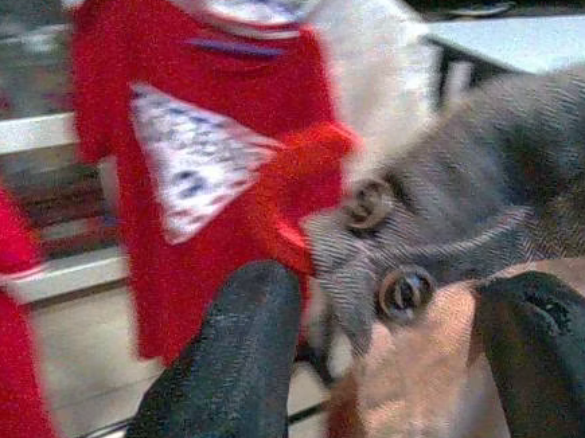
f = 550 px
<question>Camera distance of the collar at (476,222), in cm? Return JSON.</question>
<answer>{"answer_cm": 10.6}</answer>
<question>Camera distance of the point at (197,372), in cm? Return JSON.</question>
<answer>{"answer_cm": 6.7}</answer>
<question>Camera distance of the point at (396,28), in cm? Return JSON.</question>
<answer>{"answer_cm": 65.3}</answer>
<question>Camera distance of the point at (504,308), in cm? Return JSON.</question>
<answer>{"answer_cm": 8.5}</answer>
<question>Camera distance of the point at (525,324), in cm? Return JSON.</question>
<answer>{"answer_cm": 7.8}</answer>
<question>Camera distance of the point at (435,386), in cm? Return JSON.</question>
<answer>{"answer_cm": 10.2}</answer>
